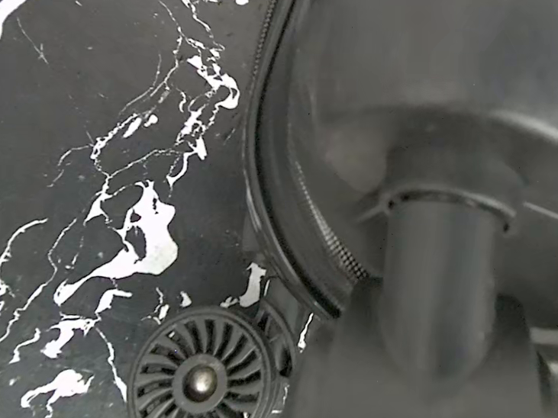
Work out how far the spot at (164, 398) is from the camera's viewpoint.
23.9 cm
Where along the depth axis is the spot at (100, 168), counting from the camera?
25.6 cm
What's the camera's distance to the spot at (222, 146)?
26.7 cm
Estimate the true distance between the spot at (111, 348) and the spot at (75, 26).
13.8 cm
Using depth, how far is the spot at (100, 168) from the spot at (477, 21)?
22.0 cm
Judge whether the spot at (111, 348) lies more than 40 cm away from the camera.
No
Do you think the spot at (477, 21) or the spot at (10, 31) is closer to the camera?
The spot at (477, 21)
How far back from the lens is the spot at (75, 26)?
26.7 cm
